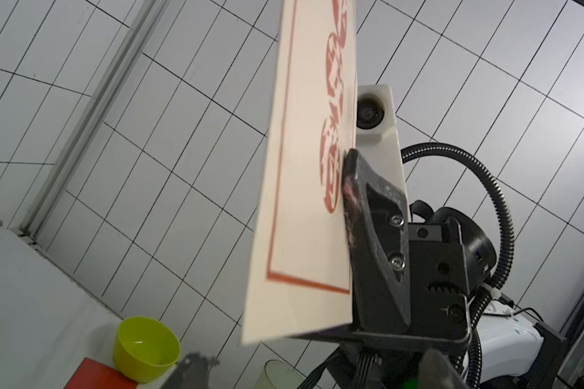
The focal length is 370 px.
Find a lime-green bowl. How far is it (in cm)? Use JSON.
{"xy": [147, 344], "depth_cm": 68.3}
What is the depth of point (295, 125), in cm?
9.1
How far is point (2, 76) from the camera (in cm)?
61.5
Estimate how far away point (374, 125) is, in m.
0.24
